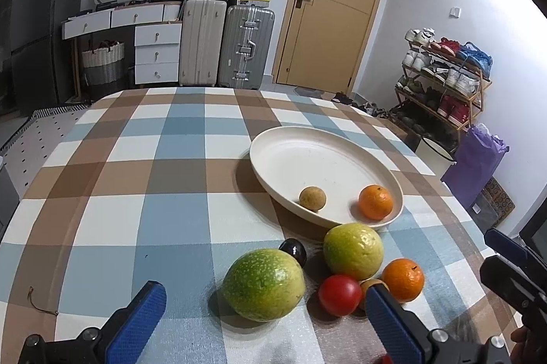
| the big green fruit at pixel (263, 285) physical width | 5 cm. |
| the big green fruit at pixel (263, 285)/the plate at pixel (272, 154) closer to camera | The big green fruit. |
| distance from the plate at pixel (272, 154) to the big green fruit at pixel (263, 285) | 21 cm. |
